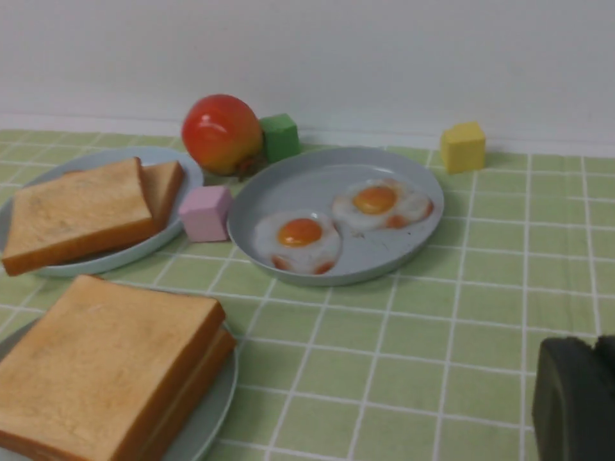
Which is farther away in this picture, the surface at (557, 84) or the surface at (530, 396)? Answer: the surface at (557, 84)
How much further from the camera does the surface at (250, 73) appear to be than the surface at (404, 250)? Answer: approx. 6.9 inches
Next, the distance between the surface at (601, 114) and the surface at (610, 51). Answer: approx. 2.5 inches
